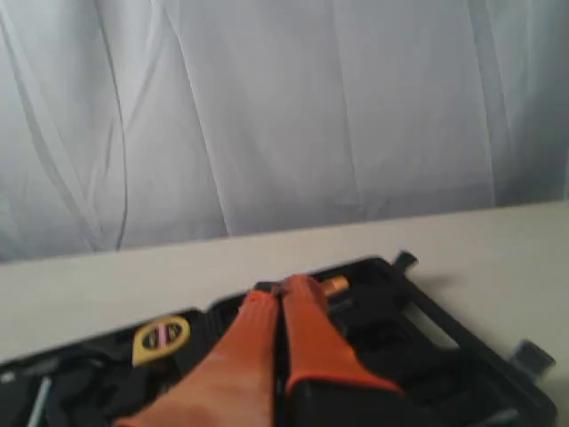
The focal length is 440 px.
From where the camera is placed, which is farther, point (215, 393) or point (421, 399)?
point (421, 399)

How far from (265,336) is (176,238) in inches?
28.43

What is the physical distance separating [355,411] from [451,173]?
26.53 inches

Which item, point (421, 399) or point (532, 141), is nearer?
point (421, 399)

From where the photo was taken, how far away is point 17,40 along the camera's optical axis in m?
0.661

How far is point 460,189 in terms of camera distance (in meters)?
0.693

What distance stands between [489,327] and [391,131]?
338 mm

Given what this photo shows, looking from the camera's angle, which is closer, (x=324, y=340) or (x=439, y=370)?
(x=324, y=340)

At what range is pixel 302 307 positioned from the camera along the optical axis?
0.099 meters

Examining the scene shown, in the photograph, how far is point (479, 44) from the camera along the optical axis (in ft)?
2.012

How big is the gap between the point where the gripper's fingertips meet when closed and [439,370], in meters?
0.270

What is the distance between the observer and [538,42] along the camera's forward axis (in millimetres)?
605

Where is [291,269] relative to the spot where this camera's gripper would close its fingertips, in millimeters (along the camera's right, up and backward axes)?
(11, -68, -458)

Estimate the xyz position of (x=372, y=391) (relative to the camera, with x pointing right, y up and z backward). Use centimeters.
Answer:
(1.4, -3.1, -6.9)

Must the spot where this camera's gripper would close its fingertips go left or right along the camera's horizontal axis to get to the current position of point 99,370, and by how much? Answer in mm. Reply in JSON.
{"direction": "left", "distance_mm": 171}

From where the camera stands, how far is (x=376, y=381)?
0.073 meters

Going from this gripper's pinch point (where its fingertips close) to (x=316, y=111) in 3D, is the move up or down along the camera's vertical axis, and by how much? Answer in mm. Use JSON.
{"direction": "up", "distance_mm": 158}

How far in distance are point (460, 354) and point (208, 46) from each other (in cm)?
51.5

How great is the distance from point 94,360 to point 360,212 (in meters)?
0.453

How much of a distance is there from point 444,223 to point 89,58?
576 millimetres

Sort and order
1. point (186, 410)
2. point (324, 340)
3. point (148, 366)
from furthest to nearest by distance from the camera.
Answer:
point (148, 366) > point (324, 340) > point (186, 410)

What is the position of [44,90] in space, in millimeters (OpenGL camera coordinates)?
(-375, 163, -693)

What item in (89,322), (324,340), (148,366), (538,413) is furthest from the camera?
(89,322)

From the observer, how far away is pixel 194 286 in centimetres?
58.5

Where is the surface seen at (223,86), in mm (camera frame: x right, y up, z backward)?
(-91, 164, -665)

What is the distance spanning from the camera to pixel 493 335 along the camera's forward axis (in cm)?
40.6

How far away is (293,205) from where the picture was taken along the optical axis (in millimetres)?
734
